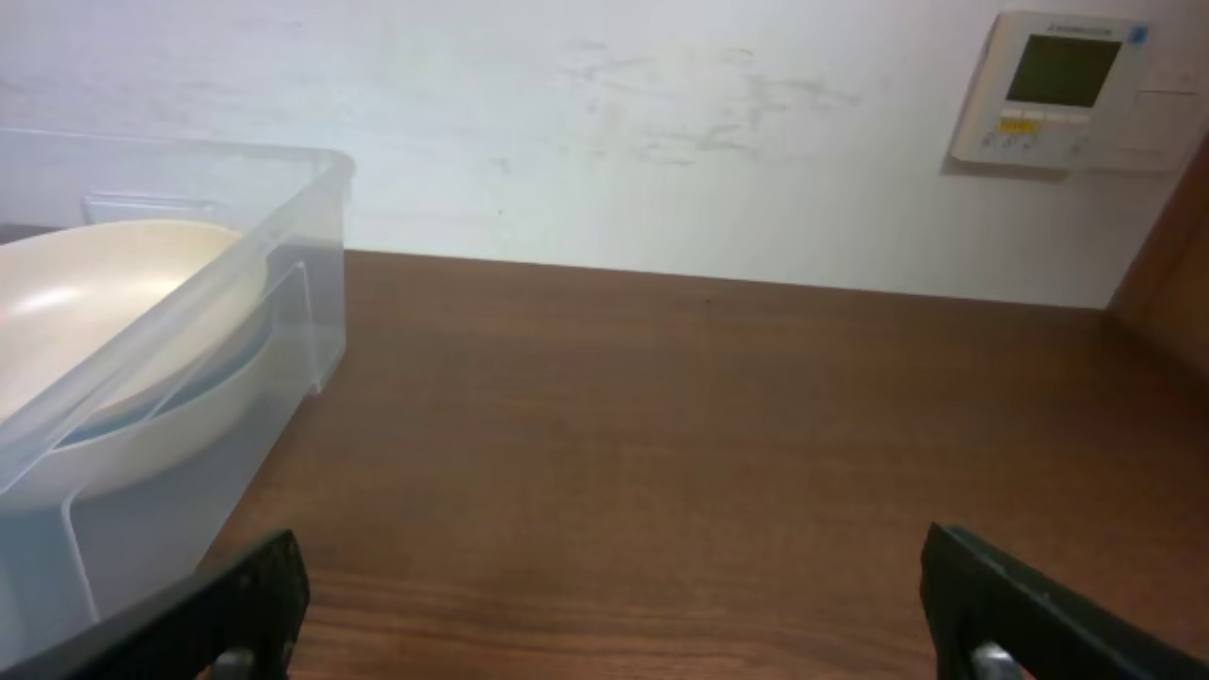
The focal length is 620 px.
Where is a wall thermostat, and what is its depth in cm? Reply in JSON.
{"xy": [1049, 85], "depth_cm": 52.4}
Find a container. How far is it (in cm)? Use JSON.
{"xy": [248, 284], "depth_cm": 27.6}
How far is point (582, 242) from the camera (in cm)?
61.2
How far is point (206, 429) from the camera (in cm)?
27.2
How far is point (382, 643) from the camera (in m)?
0.26
